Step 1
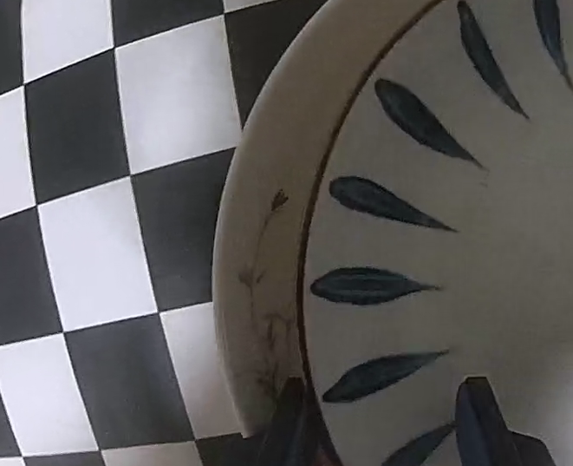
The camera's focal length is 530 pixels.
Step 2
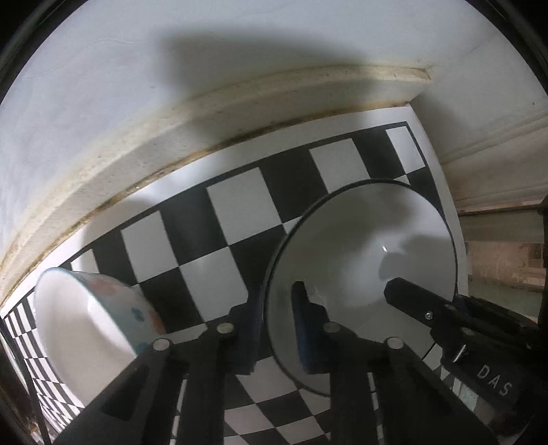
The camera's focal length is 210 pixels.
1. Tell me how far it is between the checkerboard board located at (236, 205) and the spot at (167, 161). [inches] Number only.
2.7
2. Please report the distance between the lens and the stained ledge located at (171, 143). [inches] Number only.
5.1
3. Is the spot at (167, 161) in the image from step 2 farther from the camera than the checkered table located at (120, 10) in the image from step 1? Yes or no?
No
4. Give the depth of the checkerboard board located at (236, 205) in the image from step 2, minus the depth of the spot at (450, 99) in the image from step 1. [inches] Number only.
1.1
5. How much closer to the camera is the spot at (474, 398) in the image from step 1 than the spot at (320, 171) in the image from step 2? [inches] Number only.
2.5
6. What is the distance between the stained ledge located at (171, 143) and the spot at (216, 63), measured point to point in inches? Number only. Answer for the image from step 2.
2.7
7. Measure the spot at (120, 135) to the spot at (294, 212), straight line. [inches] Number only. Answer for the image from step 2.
5.5
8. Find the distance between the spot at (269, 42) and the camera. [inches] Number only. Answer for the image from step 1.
6.6
